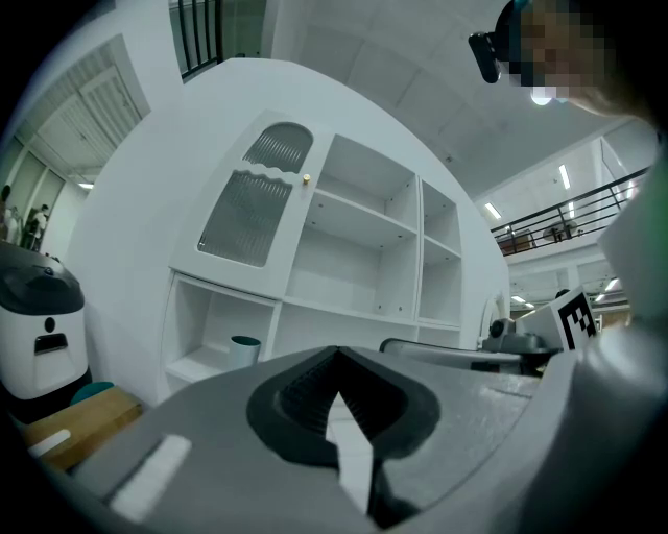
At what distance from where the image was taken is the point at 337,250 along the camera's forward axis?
2.193ft

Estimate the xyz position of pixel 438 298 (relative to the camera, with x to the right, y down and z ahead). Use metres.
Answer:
(0.481, 0.146, 0.649)

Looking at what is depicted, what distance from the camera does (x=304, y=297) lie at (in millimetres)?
593

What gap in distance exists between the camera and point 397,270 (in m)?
0.585

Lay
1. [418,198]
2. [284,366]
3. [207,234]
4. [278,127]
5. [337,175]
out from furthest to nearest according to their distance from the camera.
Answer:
[337,175]
[418,198]
[278,127]
[207,234]
[284,366]

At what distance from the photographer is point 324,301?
2.013 ft

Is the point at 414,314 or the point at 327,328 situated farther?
the point at 327,328

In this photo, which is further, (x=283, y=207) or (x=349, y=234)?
(x=349, y=234)

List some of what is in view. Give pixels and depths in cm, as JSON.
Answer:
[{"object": "cup", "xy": [245, 350], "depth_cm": 31.7}]

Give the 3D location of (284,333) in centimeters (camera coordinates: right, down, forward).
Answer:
(-18.9, 24.5, 54.6)

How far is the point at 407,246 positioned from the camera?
55.2 centimetres

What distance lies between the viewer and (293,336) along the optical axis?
55.5 cm

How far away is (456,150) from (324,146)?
16.771 feet

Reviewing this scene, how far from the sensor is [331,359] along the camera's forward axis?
94 mm

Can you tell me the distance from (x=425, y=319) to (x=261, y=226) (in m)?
0.565

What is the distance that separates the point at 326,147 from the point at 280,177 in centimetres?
21.0

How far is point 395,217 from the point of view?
0.682m

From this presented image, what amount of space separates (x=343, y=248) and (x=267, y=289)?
1.362 ft
